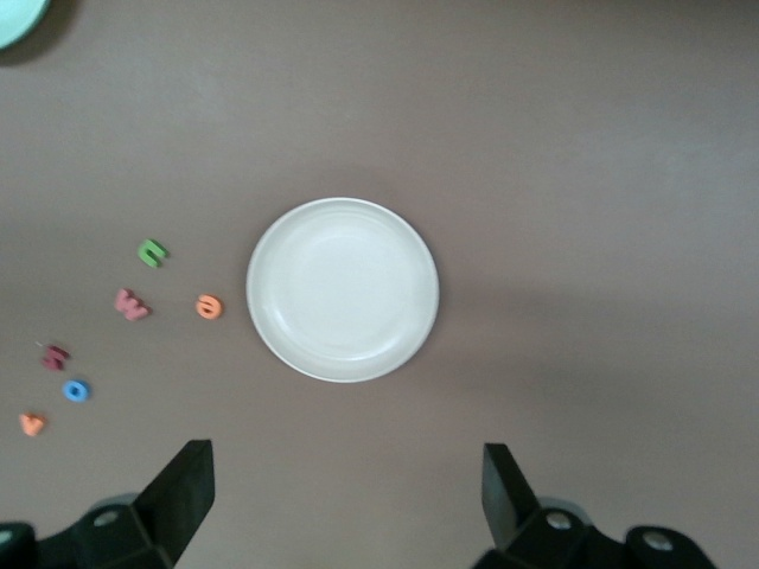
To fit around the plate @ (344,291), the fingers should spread 19.9 centimetres.
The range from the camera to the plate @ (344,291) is 50.0 centimetres.
